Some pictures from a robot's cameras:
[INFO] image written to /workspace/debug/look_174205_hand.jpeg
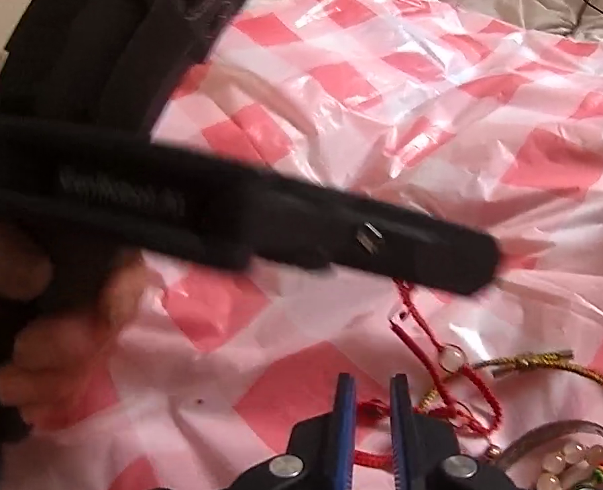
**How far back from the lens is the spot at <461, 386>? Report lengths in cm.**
Around 14.9 cm.

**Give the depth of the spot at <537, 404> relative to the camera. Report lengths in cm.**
Around 13.0 cm.

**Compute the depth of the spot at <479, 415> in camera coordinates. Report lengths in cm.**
Around 13.9 cm.

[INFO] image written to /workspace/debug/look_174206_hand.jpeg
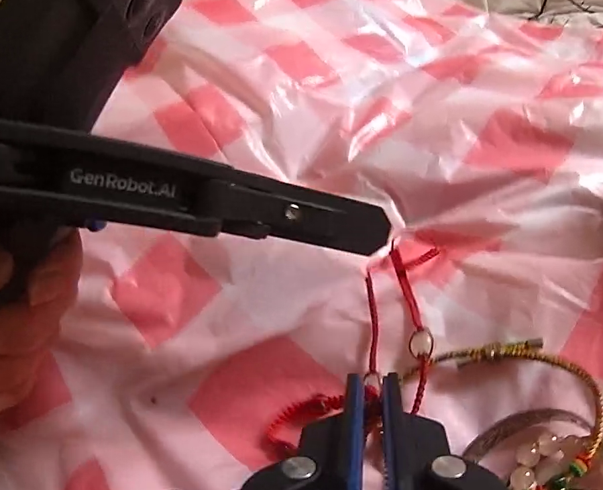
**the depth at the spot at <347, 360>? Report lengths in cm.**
Around 15.8 cm.

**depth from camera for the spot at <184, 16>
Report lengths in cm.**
Around 32.4 cm.

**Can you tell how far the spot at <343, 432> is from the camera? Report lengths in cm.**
Around 8.8 cm.

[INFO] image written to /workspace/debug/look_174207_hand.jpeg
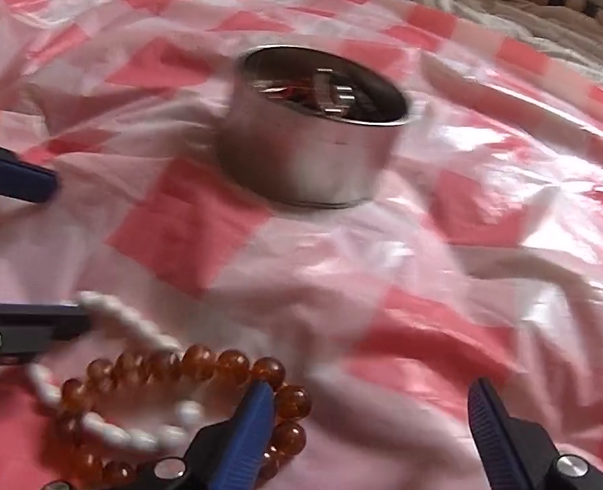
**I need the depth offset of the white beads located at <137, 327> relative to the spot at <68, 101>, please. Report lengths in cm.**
Around -9.1 cm.

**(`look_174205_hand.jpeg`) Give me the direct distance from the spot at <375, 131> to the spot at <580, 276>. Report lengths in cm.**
Around 21.9 cm.

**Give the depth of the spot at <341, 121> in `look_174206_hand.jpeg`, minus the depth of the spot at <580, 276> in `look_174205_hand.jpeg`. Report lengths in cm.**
16.6 cm.

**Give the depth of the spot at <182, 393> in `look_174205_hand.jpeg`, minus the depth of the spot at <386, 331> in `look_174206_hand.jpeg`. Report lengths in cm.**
4.2 cm.

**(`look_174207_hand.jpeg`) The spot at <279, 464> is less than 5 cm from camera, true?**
No.

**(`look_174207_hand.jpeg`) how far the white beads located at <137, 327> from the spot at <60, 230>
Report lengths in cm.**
Around 6.5 cm.

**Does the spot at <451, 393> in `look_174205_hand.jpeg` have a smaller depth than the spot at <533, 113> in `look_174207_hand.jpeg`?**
Yes.

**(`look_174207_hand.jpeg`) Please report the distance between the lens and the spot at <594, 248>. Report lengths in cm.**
Around 20.2 cm.

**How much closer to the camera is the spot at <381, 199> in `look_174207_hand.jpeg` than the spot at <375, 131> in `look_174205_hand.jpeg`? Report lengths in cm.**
11.6 cm.

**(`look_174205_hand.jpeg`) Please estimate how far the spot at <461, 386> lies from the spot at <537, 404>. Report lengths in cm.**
Around 3.2 cm.

